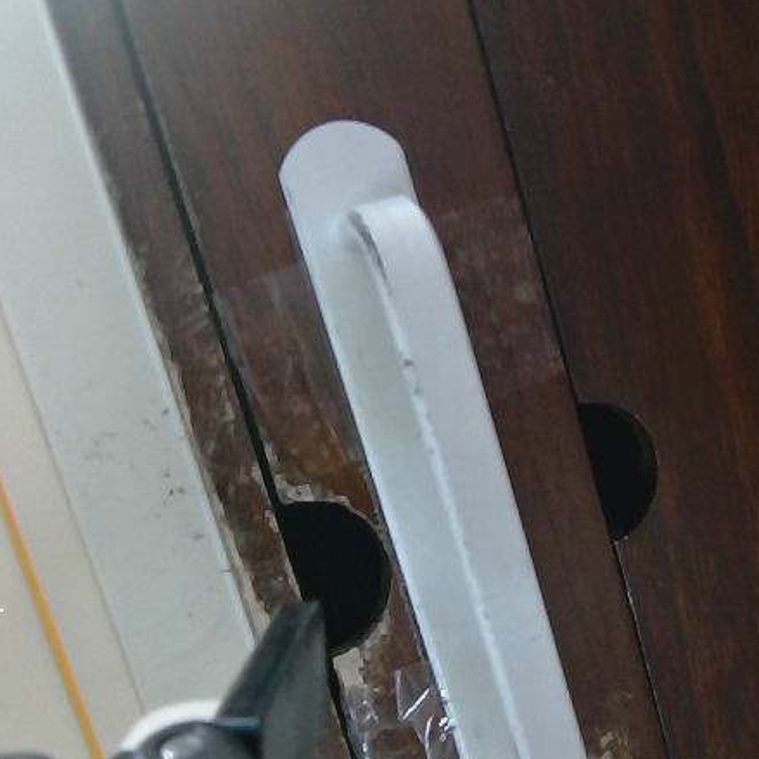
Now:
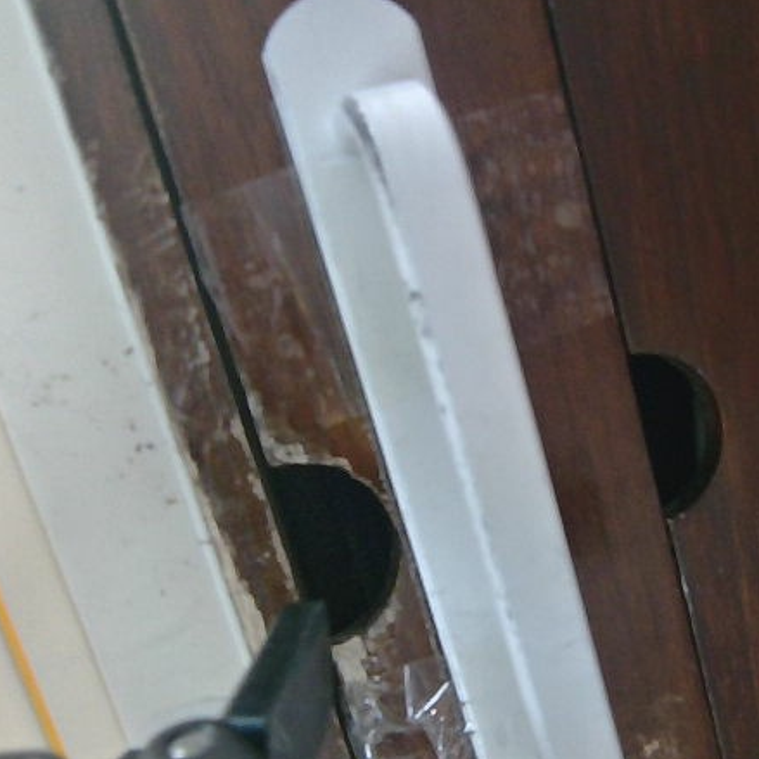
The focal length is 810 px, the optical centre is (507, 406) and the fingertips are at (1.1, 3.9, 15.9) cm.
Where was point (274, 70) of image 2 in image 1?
[288, 185]
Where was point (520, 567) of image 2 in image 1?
[494, 577]
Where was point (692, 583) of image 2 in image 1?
[636, 595]
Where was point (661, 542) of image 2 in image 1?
[609, 560]
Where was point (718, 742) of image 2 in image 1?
[663, 733]
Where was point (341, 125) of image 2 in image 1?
[345, 230]
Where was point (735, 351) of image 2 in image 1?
[665, 400]
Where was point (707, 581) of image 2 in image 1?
[649, 593]
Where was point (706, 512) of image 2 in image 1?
[646, 534]
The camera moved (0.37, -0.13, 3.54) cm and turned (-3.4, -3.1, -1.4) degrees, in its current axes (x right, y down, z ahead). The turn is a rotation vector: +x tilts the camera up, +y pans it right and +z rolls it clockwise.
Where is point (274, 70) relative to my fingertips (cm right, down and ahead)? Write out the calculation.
In image 1: (288, 185)
Lens distortion: small
With the camera's turn undone = (288, 185) rotated by (3.4, 3.1, 1.4) degrees = (337, 131)
Parallax in x = 337 - 274 = 63 px
Pixels from centre = 337 - 507 = -170 px
Depth = (focal length * move right - pixels from centre * move ahead) / parallax = (810 * 0.37 - (-170) * 3.54) / 63 = (299.7 - (-601.8)) / 63 = 901.5 / 63 = 14.3 cm
Right of the camera = (x - centre x) * depth / focal length = (274 - 507) * 14.3 / 810 = -4.1 cm
Down from the camera = (y - centre y) * depth / focal length = (70 - 406) * 14.3 / 810 = -5.9 cm
From the fingertips = (right, down, depth) - fingertips = (-4.1, -5.9, 14.3) - (1.1, 3.9, 15.9) = (-5.2, -9.8, -1.6) cm
Is that point where the fingertips would close? no
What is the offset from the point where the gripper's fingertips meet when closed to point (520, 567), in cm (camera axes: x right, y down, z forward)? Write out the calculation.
In image 1: (494, 577)
Lens distortion: small
With the camera's turn undone = (494, 577) rotated by (3.4, 3.1, 1.4) degrees = (534, 528)
Parallax in y = 528 - 567 = -39 px
Pixels from centre = 528 - 406 = 122 px
Depth = (focal length * move down - pixels from centre * move ahead) / parallax = (810 * (-0.13) - 122 * 3.54) / (-39) = (-105.3 - 431.88) / (-39) = -537.18 / (-39) = 13.8 cm
Right of the camera = (x - centre x) * depth / focal length = (520 - 507) * 13.8 / 810 = 0.2 cm
Down from the camera = (y - centre y) * depth / focal length = (567 - 406) * 13.8 / 810 = 2.7 cm
From the fingertips = (right, down, depth) - fingertips = (0.2, 2.7, 13.8) - (1.1, 3.9, 15.9) = (-0.9, -1.2, -2.1) cm
Is that point where the fingertips would close? maybe
